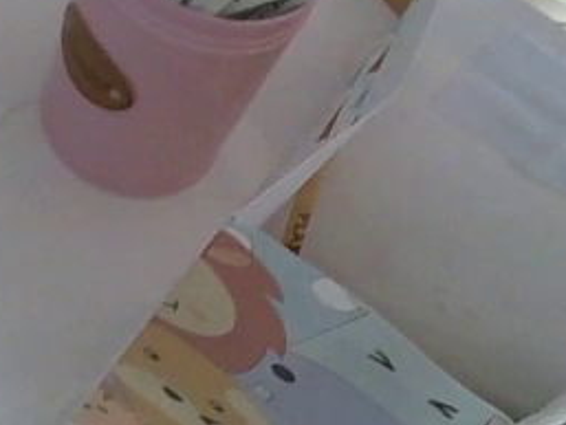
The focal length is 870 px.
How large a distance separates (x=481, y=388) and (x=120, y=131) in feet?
0.659

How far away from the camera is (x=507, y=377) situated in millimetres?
339

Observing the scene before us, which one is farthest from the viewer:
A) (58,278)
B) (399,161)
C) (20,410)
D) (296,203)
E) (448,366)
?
(58,278)

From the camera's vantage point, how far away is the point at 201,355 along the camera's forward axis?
21.6cm

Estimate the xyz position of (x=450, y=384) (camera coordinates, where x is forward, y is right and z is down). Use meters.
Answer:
(0.173, 0.032, 0.033)

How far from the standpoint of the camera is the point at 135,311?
441 millimetres

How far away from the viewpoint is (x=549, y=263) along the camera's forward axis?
0.293 metres

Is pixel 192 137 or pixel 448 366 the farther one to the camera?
pixel 192 137

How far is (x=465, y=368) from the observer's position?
0.347 meters

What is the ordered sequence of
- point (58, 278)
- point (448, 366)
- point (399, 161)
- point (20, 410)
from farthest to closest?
point (58, 278) → point (20, 410) → point (448, 366) → point (399, 161)

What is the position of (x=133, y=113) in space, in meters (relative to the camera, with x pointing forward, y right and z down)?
(0.402, -0.070, -0.047)

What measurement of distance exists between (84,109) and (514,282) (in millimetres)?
220

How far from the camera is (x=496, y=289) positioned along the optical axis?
0.312 m

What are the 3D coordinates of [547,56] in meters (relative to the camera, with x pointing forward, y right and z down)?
(0.242, 0.072, -0.043)

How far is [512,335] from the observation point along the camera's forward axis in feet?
1.058

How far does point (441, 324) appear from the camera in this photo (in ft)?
1.106

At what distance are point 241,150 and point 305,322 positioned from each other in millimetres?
335

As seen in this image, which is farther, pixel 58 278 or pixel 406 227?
pixel 58 278

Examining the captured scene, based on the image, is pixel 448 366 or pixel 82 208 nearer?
pixel 448 366

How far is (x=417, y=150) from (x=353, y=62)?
30.4cm

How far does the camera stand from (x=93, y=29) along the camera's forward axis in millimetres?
376

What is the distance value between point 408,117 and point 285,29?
0.106 metres

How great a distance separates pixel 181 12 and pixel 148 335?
6.31 inches
